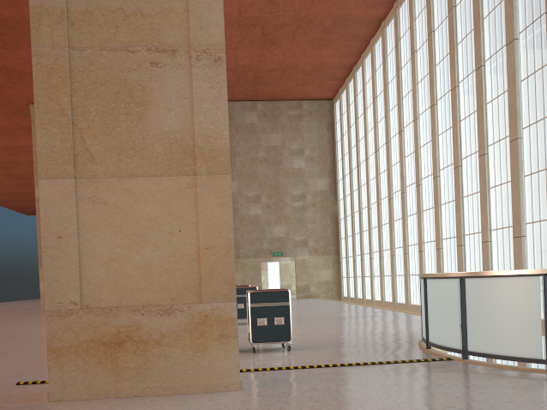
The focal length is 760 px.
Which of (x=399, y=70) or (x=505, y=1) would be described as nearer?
(x=505, y=1)

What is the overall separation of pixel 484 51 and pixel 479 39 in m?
0.58

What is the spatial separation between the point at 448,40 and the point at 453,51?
139cm

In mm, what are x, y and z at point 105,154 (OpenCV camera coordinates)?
(-2664, -779, 12421)

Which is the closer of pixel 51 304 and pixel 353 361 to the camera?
pixel 51 304

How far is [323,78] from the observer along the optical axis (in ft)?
200

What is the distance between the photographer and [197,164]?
12.5 meters

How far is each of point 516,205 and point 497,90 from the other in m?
4.86

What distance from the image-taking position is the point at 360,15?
4679cm

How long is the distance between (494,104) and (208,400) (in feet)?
72.0

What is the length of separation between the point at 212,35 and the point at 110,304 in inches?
183

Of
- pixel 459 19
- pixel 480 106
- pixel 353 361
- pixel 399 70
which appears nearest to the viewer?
pixel 353 361

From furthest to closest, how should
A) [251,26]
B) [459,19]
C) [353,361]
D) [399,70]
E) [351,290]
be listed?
1. [351,290]
2. [251,26]
3. [399,70]
4. [459,19]
5. [353,361]

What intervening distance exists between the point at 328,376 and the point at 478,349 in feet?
10.2

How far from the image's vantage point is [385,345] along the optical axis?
1884cm

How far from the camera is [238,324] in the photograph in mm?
30848

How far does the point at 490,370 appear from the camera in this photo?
13.0m

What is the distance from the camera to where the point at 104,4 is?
12664mm

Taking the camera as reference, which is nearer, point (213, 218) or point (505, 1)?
point (213, 218)

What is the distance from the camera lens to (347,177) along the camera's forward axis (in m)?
62.5

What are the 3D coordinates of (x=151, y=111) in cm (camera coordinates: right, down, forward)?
(-195, -148, 1254)

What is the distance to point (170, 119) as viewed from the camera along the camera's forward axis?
494 inches

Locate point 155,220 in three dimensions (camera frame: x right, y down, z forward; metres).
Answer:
(-1.89, 0.25, 12.38)
